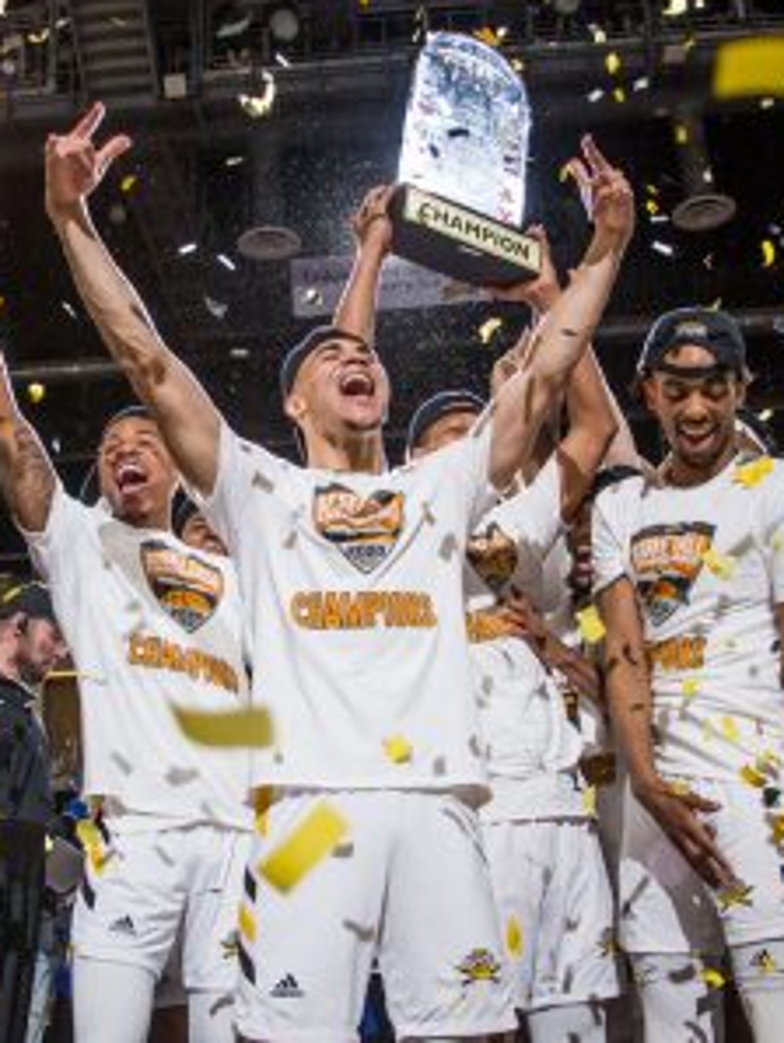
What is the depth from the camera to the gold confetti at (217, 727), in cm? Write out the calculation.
Opposite edges: (178, 727), (273, 727)
Physical span across the view ≈ 23.5 cm
Span in the image = 273 − 178 = 95 px
Focal length ≈ 1430 px
Distance = focal length × physical span ÷ span in the image = 1430 × 23.5 ÷ 95 = 353.7 cm
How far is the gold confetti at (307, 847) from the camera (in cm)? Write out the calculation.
Opposite edges: (269, 883), (340, 813)
Physical span across the view ≈ 18.4 cm
Span in the image = √((340 − 269)² + (883 − 813)²) = 100 px
Distance = focal length × physical span ÷ span in the image = 1430 × 18.4 ÷ 100 = 263.1 cm
